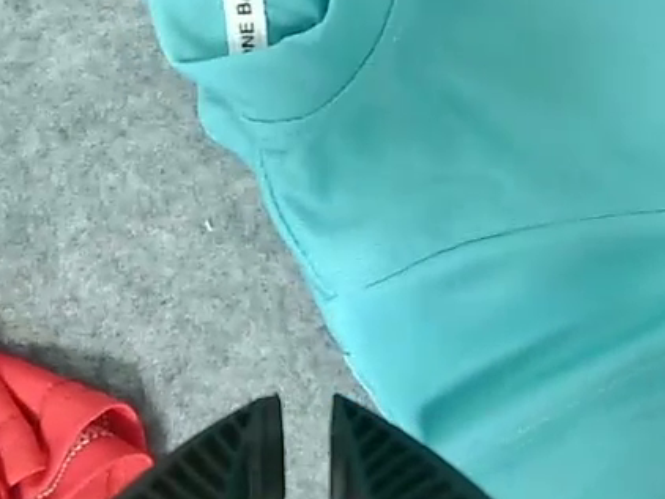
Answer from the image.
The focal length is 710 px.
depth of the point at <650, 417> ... 21.4cm.
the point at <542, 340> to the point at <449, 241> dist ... 4.1cm.
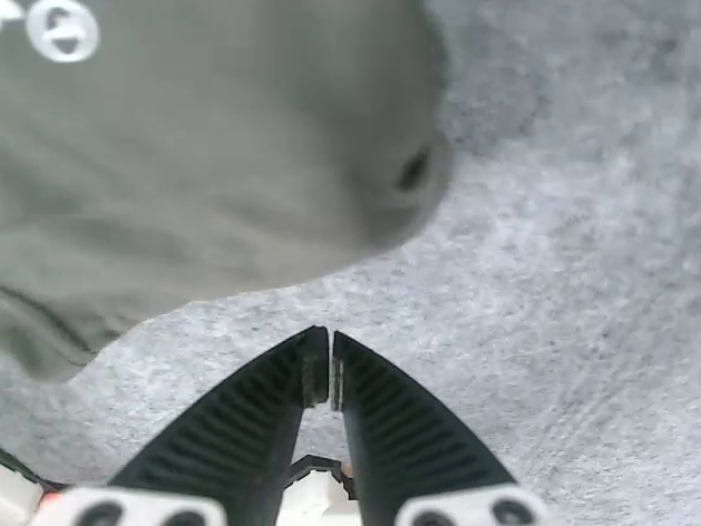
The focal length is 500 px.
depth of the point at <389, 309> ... 18.2cm.
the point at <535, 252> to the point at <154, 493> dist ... 12.9cm.
